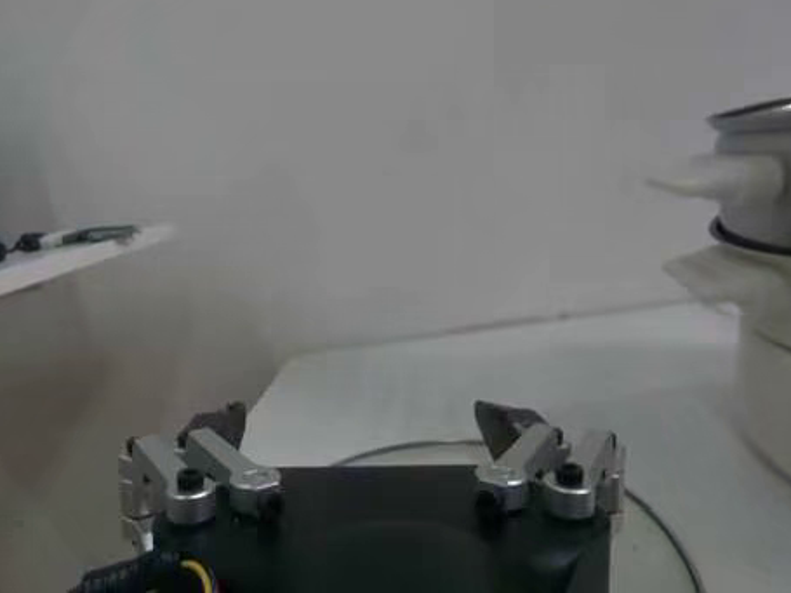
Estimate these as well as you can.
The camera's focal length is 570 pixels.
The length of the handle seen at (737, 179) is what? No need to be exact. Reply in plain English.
8 centimetres, roughly.
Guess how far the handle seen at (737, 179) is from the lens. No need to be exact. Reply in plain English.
Close to 30 centimetres.
